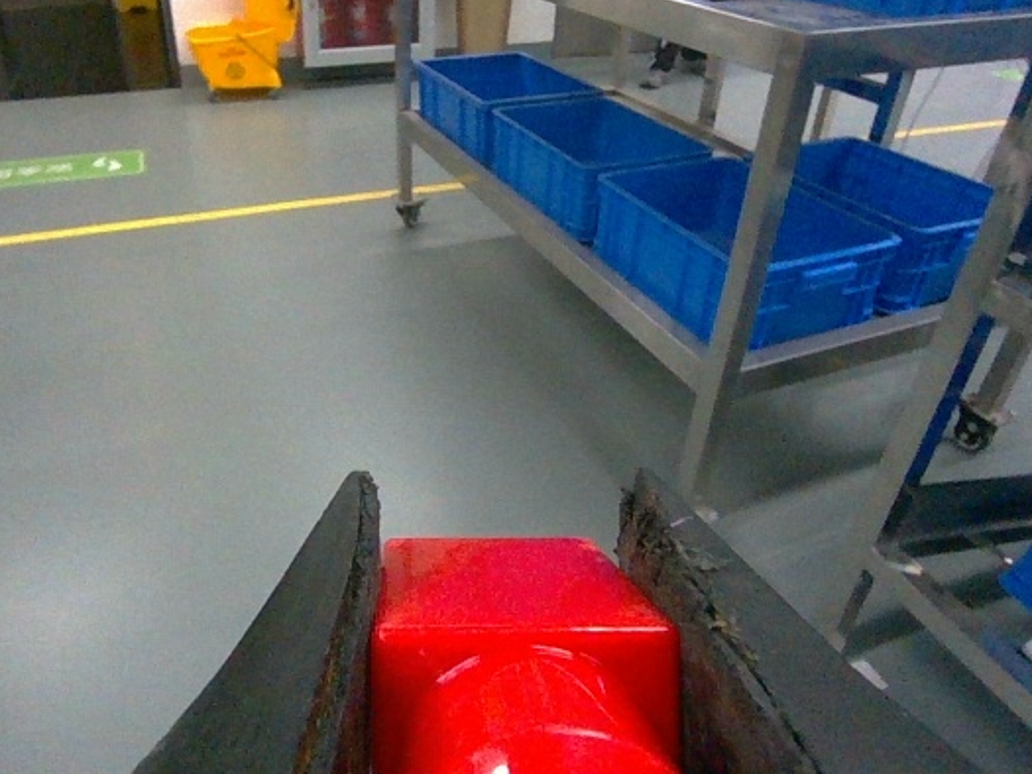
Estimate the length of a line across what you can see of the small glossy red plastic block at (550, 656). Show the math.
Physical size ≈ 3.1 cm
Edge pixels: (372, 656), (679, 656)
Size in the image = 679 - 372 = 307 px
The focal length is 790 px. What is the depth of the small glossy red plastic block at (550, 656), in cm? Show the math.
Distance from the camera = focal length * physical size / size in the image = 790 * 3.1 / 307 = 8.0 cm
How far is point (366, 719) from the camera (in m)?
0.080
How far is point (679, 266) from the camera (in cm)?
132.2
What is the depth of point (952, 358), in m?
0.928
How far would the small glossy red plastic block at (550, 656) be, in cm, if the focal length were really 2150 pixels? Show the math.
Distance from the camera = focal length * physical size / size in the image = 2150 * 3.1 / 307 = 21.7 cm
